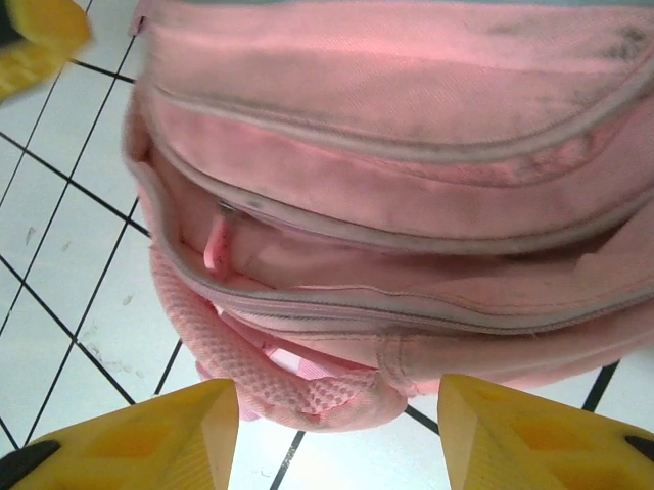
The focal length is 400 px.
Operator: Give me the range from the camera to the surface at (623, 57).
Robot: roughly 4.0 inches
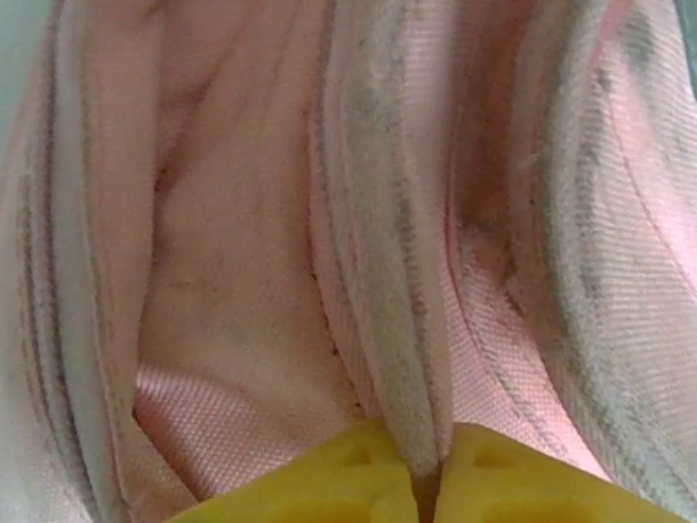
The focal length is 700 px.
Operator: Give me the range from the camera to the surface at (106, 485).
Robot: roughly 4.6 inches
